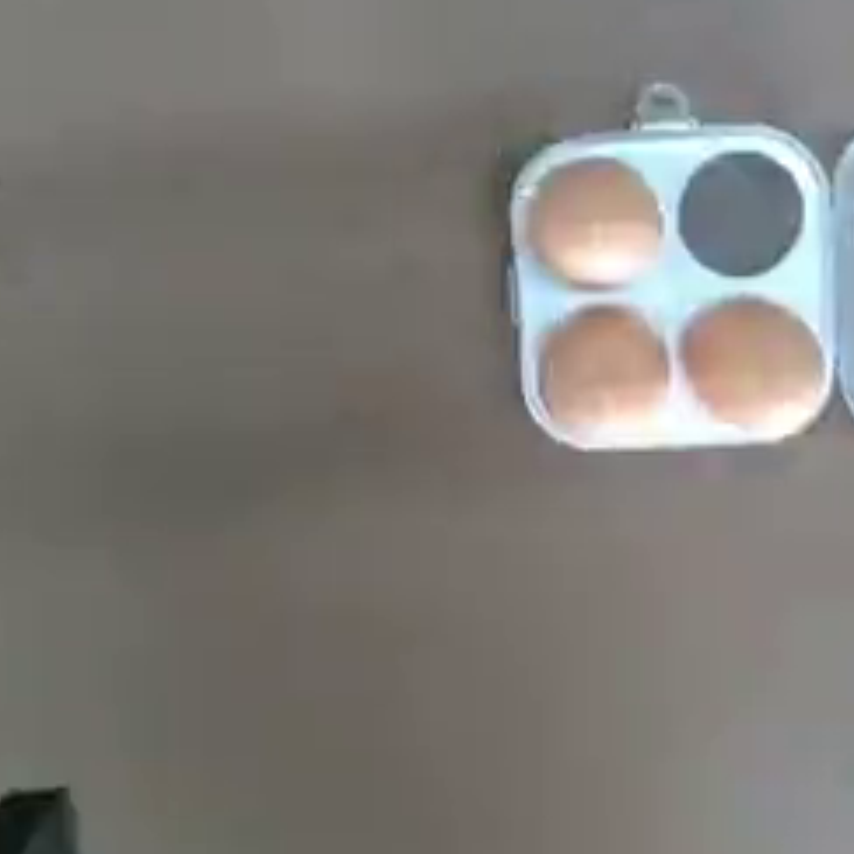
Input: Planning a pinch grasp: is the egg at [596, 215] narrower than the 24 mm finger gap?
A: No
B: Yes
Output: A
Input: Please tell me the depth of the egg at [596, 215] as seen from the camera.
A: 431 mm
B: 98 mm
C: 47 mm
D: 206 mm
Output: A
